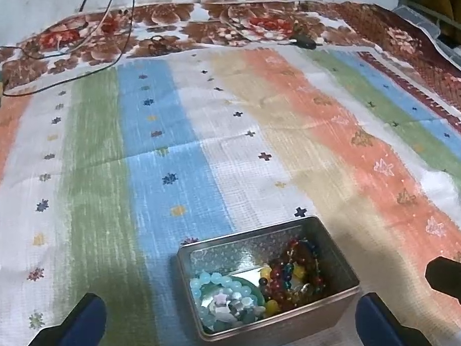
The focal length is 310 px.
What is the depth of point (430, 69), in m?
0.83
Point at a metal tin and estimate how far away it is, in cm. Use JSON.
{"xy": [243, 252], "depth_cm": 30.1}
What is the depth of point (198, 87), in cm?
60.0
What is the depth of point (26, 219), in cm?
35.5
